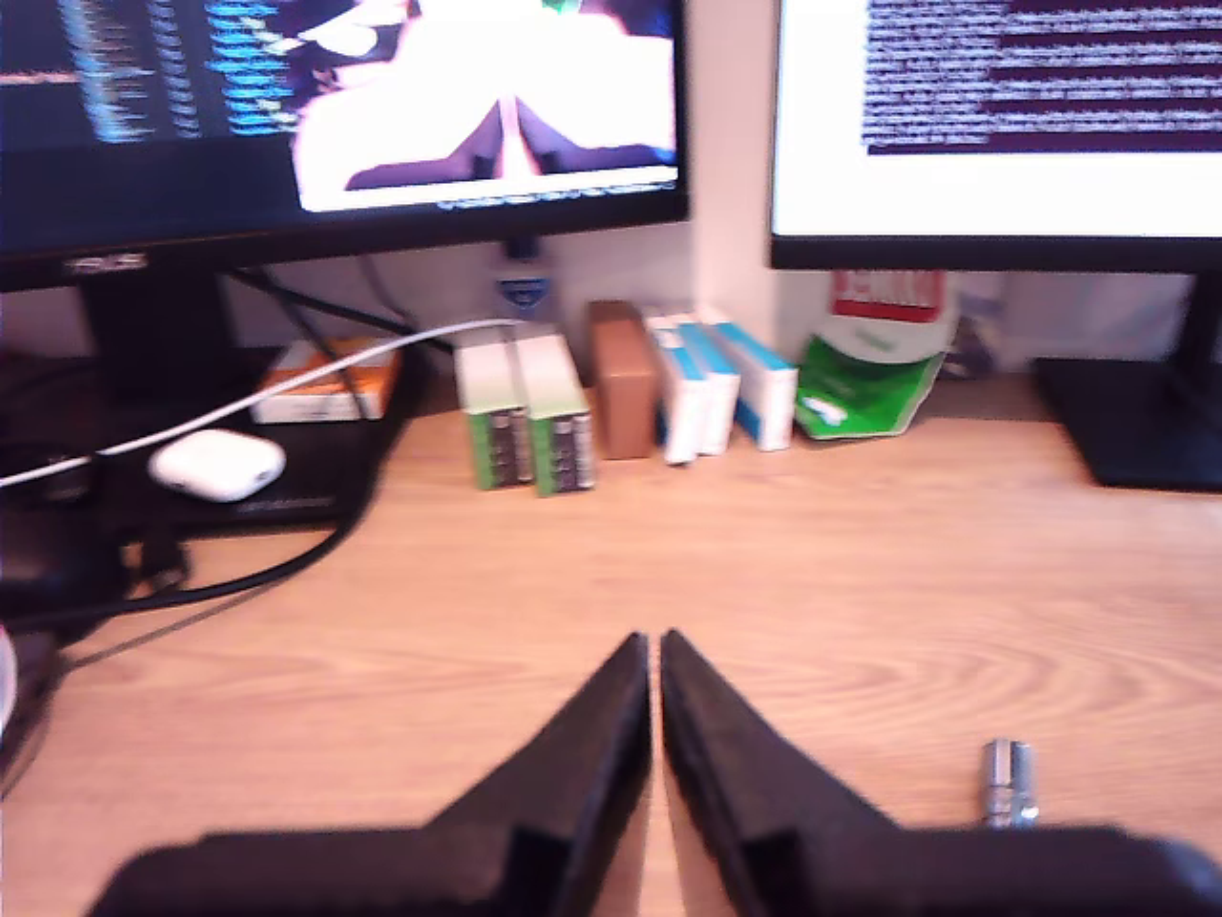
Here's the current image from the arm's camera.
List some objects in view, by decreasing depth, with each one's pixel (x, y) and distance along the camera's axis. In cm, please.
black cable: [365, 262], 59.1 cm
black cable: [62, 369], 58.4 cm
green plastic bag: [879, 350], 57.0 cm
black cable: [252, 279], 51.3 cm
blue and white box: [766, 400], 50.9 cm
blue and white box: [722, 379], 49.7 cm
brown box: [627, 379], 49.5 cm
green and white box: [489, 386], 49.1 cm
blue and white box: [684, 388], 49.0 cm
green and white box: [558, 413], 45.7 cm
black computer monitor: [911, 134], 45.0 cm
black computer monitor: [151, 149], 41.8 cm
silver metal cylinder: [1007, 767], 29.0 cm

